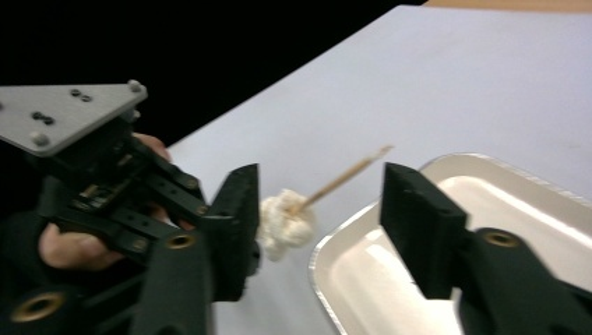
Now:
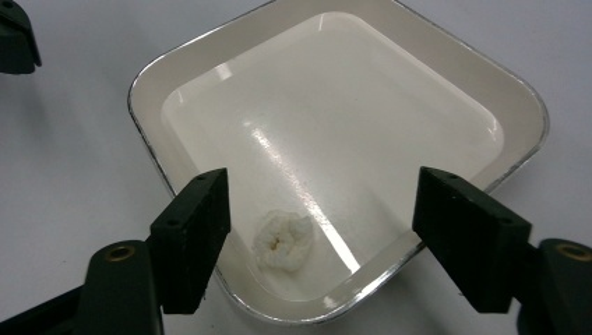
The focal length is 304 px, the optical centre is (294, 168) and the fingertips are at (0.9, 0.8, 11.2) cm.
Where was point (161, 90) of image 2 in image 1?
[329, 260]
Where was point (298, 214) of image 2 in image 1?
out of view
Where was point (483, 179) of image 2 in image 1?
out of view
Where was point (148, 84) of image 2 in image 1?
[322, 258]
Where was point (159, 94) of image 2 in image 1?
[328, 263]
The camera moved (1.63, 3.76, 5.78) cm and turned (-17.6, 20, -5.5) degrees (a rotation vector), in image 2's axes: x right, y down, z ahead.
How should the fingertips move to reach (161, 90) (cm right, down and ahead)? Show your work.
In image 1: (329, 260)
Lens distortion: small
With the camera's turn undone = (329, 260) rotated by (17.6, -20, 5.5) degrees = (217, 162)
Disparity in y = 162 - 90 = 72 px
Pixels from centre = 162 - 168 = -6 px
Depth = (focal length × move down - pixels from centre × move ahead) / disparity = (304 × 3.76 - (-6) × 5.78) / 72 = (1143.04 - (-34.68)) / 72 = 1177.72 / 72 = 16.4 cm
Right of the camera = (x - centre x) × depth / focal length = (161 - 294) × 16.4 / 304 = -7.2 cm
Down from the camera = (y - centre y) × depth / focal length = (90 - 168) × 16.4 / 304 = -4.2 cm
Offset = (right, down, depth) - fingertips = (-7.2, -4.2, 16.4) - (0.9, 0.8, 11.2) = (-8.1, -5.0, 5.2) cm
Between the fingers? no
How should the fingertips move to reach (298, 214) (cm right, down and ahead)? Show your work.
In image 1: out of view, so can't triangulate
Depth by eye ≈ 12.7 cm
Right of the camera = (x - centre x) × depth / focal length = (298 - 294) × 12.7 / 304 = 0.2 cm
Down from the camera = (y - centre y) × depth / focal length = (214 - 168) × 12.7 / 304 = 1.9 cm
Offset = (right, down, depth) - fingertips = (0.2, 1.9, 12.7) - (0.9, 0.8, 11.2) = (-0.7, 1.1, 1.5) cm
Between the fingers? maybe
